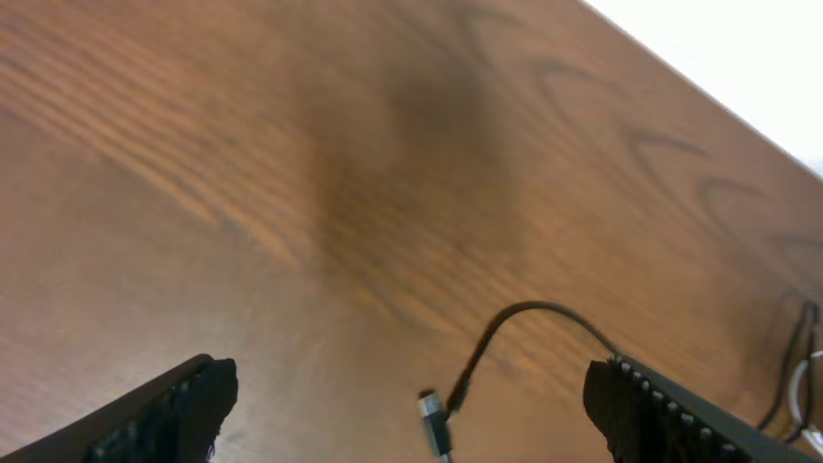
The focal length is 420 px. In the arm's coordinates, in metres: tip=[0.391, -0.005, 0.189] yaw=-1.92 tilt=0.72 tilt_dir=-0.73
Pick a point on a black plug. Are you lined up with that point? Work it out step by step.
Black plug: pixel (435, 416)
Spot straight below the gripper: (318, 338)
Gap right in the picture ~ 0.083 m
Gap up in the picture ~ -0.053 m
Picture right, in the arm's axes = (cos(yaw), sin(yaw)) = (cos(-1.92), sin(-1.92)) = (-0.342, -0.940)
Picture up, in the arm's axes = (-sin(yaw), cos(yaw)) = (0.940, -0.342)
Move = gap right * picture right + gap up * picture up = 0.083 * (-0.342, -0.940) + (-0.053) * (0.940, -0.342) = (-0.078, -0.060) m
New position = tip + move = (0.391, -0.005) + (-0.078, -0.060) = (0.313, -0.065) m
Length of the move = sqrt((-0.078)**2 + (-0.060)**2) = 0.098 m
Lined up (within 0.02 m)? 0.098 >= 0.02, so no
